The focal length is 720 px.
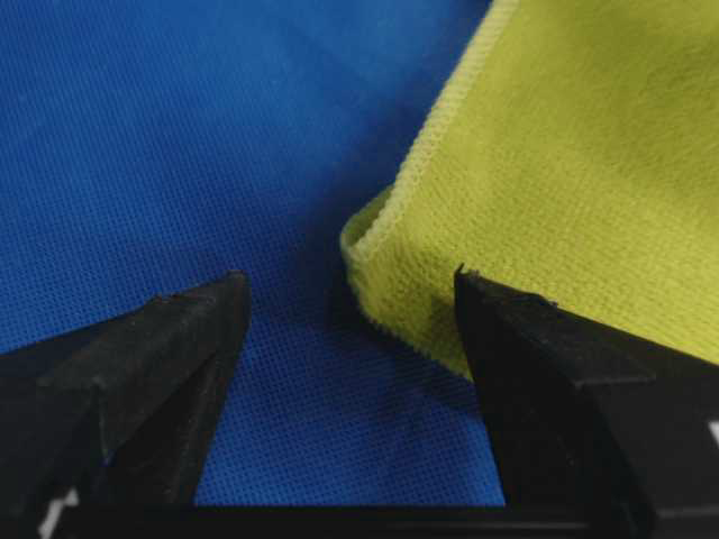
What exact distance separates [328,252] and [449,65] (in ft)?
0.218

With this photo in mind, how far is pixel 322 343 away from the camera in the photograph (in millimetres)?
178

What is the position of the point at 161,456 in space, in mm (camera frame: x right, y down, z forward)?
(-33, 34, 128)

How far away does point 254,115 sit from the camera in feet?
0.644

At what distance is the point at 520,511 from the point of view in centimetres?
9.1

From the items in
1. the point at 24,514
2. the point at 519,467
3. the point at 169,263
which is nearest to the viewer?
the point at 24,514

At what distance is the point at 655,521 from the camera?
8.2cm

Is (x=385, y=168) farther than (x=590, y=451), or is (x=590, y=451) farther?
(x=385, y=168)

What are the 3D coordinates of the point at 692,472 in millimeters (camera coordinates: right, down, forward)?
(42, 25, 87)

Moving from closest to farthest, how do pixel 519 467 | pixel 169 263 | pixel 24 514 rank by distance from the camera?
pixel 24 514, pixel 519 467, pixel 169 263

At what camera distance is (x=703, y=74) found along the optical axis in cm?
18.0

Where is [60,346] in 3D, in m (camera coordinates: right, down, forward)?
(-0.043, 0.012, 0.106)

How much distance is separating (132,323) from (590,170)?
0.121m

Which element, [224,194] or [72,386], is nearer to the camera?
[72,386]

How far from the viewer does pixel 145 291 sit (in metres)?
0.178

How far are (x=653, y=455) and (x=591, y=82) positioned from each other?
0.126 metres

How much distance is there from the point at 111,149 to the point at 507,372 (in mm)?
124

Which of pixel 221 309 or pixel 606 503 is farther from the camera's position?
pixel 221 309

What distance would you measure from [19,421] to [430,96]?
14.6 centimetres

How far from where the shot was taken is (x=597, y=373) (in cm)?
9.7

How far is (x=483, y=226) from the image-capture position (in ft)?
0.577

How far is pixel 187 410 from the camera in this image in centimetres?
13.4
